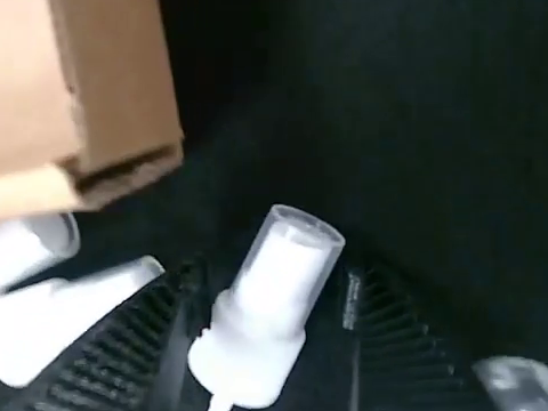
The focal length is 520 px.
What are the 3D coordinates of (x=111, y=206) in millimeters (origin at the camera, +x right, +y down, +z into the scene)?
(-41, 0, 129)

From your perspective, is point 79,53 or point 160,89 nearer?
point 79,53

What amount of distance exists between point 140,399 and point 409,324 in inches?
2.13

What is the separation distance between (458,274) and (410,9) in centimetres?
5.9

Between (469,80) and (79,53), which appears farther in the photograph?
(469,80)

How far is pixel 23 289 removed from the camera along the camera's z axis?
13.4cm

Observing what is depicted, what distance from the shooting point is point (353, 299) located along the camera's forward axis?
0.376 ft

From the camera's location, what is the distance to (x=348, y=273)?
11.9 cm

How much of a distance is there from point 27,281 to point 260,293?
0.067 meters

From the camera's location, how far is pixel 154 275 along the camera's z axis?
12.6cm

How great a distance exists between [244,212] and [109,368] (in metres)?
0.048

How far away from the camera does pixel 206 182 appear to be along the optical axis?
0.407ft

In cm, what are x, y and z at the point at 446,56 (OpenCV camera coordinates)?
(3.6, -3.1, 11.1)

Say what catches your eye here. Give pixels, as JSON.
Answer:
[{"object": "cardboard box", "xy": [1, 74]}]

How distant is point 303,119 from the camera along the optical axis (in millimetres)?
118

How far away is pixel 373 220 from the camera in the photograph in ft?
0.397

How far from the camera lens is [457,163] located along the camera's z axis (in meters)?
0.116
